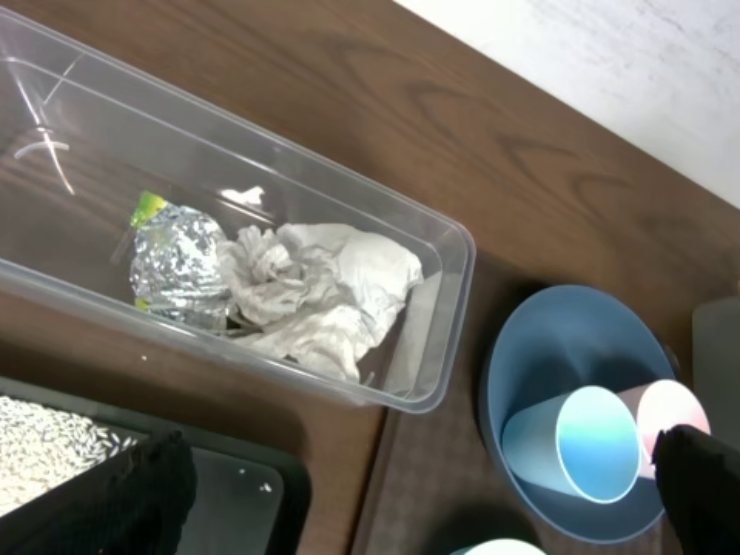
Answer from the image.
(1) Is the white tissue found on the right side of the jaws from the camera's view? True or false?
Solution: False
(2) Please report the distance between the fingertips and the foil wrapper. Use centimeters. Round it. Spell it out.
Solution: Twenty-eight centimetres
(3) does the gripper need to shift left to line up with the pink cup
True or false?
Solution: False
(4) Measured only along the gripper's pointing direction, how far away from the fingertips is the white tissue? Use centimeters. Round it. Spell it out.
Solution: Twenty-five centimetres
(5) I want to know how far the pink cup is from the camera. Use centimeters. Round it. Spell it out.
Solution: Thirty-nine centimetres
